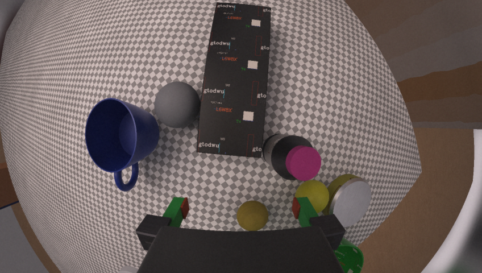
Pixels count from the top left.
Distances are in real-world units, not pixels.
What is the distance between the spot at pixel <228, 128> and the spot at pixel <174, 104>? 6.3 cm
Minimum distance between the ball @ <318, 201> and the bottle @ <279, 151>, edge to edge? 3.0 cm
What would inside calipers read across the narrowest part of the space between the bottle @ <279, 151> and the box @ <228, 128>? 1.0 cm
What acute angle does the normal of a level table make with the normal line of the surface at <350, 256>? 78 deg
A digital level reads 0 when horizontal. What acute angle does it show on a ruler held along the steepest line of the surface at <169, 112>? 24 deg
